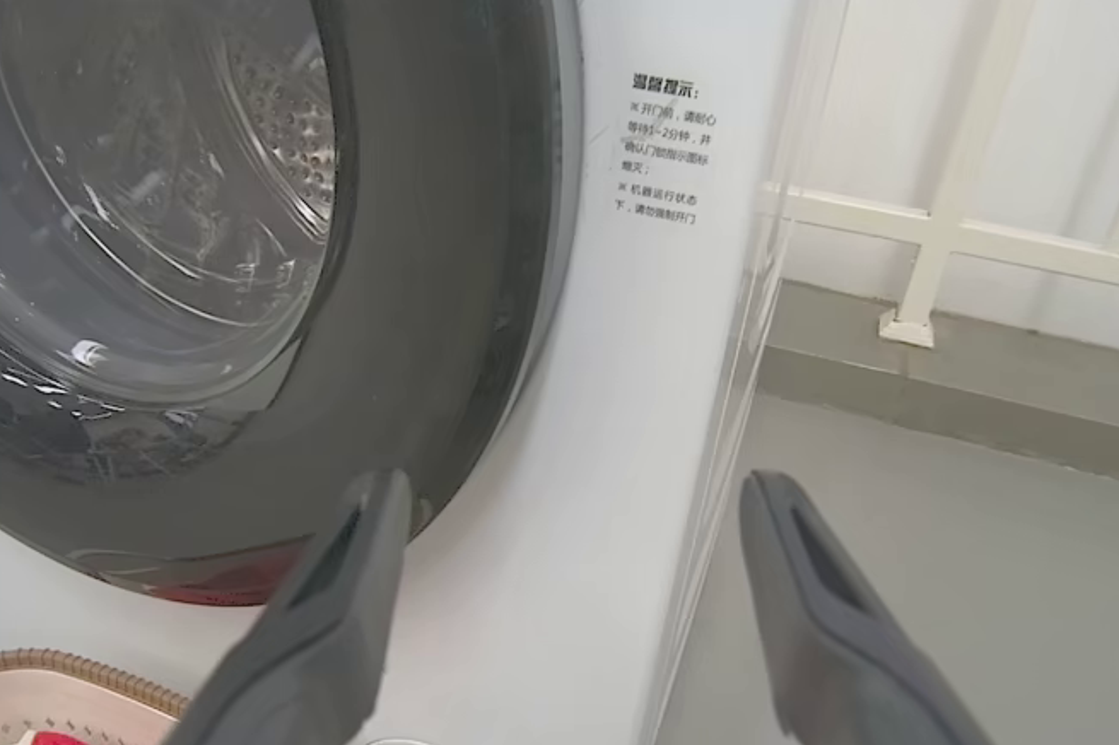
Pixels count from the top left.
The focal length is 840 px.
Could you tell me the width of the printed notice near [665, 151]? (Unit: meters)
0.031
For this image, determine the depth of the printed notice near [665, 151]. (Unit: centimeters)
27.7
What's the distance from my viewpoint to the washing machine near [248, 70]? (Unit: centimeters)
36.4
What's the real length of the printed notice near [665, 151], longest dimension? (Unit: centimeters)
4.6
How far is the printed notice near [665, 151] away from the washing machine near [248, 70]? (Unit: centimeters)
20.0
